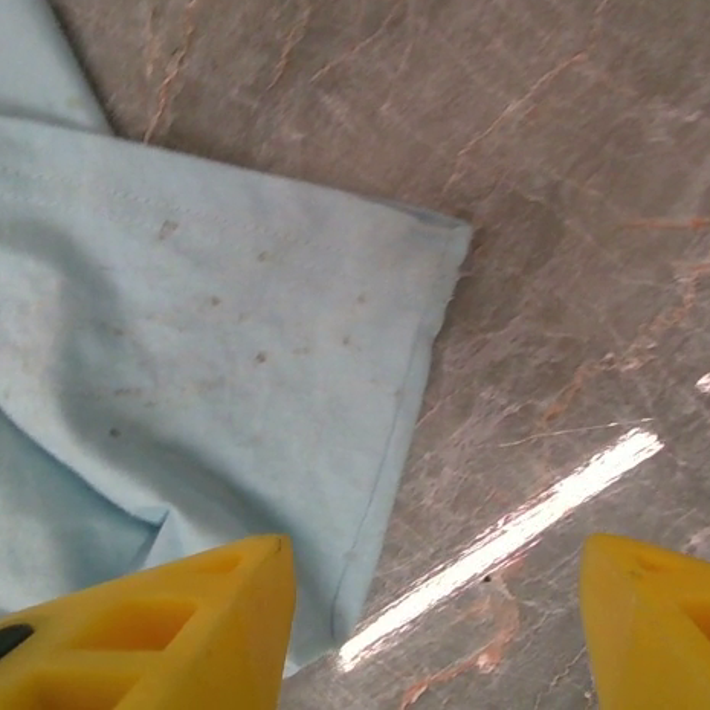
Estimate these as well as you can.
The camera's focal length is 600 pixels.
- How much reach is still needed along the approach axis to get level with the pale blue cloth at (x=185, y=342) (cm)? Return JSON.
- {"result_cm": 8}
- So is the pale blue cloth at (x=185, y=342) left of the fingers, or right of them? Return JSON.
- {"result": "left"}
